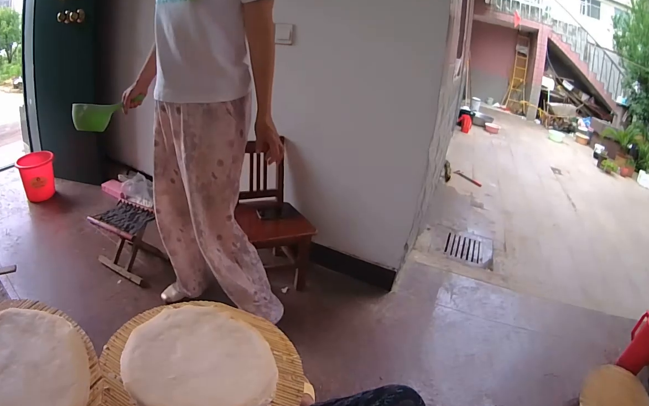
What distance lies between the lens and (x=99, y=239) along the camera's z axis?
62.00 inches

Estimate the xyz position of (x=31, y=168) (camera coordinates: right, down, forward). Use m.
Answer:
(-1.978, -0.172, 1.671)

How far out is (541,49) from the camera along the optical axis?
14.558 feet

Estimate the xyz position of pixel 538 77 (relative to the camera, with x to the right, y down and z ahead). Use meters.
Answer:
(3.843, -2.068, 4.849)

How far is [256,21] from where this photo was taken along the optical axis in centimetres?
78.2

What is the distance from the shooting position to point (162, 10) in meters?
0.736

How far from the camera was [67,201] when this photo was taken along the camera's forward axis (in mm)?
1897

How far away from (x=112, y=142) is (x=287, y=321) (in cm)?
162.2

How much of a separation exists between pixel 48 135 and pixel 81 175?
1.556ft

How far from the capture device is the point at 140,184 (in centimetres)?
185.7

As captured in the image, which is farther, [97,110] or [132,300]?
[132,300]

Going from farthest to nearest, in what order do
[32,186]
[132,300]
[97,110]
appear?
[32,186] > [132,300] > [97,110]

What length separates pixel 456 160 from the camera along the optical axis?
339.8cm

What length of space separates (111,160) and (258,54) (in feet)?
5.829

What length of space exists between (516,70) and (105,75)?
668.9 centimetres

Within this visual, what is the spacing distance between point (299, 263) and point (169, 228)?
0.574 metres

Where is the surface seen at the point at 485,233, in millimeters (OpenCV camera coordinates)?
(1128, 238, 2198)

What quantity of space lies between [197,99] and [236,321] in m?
0.579

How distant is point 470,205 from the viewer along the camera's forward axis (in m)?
2.537

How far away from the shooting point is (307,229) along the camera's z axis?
135.8 centimetres

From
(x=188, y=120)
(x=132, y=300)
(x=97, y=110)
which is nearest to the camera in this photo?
(x=188, y=120)

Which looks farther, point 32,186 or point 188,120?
point 32,186

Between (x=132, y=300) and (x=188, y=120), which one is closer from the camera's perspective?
(x=188, y=120)
